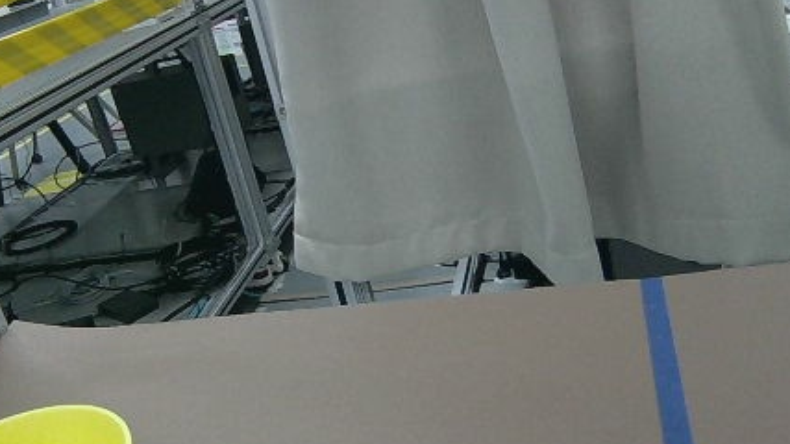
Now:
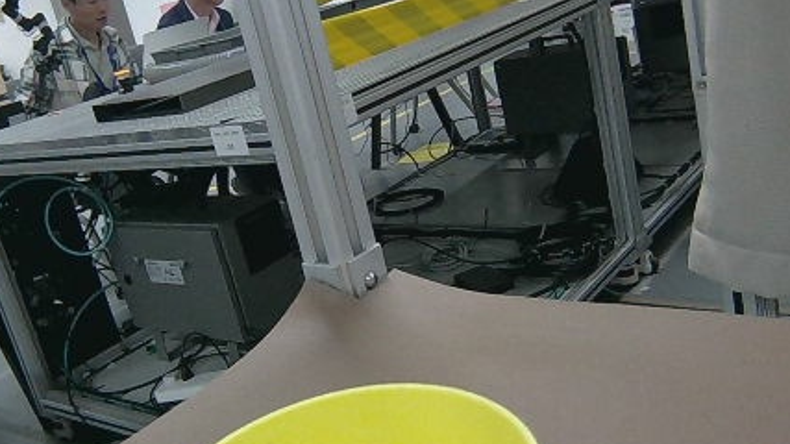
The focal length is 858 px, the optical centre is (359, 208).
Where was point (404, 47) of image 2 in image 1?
[8, 87]
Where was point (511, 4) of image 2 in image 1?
[115, 35]
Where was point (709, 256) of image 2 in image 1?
[310, 255]
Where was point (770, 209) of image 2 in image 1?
[350, 209]
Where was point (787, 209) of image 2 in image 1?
[362, 208]
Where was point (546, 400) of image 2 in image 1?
[152, 406]
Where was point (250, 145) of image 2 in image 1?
out of view
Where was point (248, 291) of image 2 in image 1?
out of view
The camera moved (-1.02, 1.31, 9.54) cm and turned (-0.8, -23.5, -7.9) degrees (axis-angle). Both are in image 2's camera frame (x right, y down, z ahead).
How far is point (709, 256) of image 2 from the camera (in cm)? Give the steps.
In image 1: (310, 255)
Lens distortion: small
Corrected for the turn = (310, 255) rotated by (0.8, 23.5, 7.9) degrees = (668, 263)
Parallax in x = 668 - 709 = -41 px
Pixels from centre = 668 - 359 = 309 px
Depth = (focal length * move right - pixels from centre * move ahead) / parallax = (858 * (-1.02) - 309 * 9.54) / (-41) = (-875.16 - 2947.86) / (-41) = -3823.02 / (-41) = 93.2 cm
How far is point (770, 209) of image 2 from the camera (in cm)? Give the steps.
In image 1: (350, 209)
Lens distortion: small
Corrected for the turn = (350, 209) rotated by (0.8, 23.5, 7.9) degrees = (721, 221)
Parallax in x = 721 - 770 = -49 px
Pixels from centre = 721 - 359 = 362 px
Depth = (focal length * move right - pixels from centre * move ahead) / parallax = (858 * (-1.02) - 362 * 9.54) / (-49) = (-875.16 - 3453.48) / (-49) = -4328.64 / (-49) = 88.3 cm
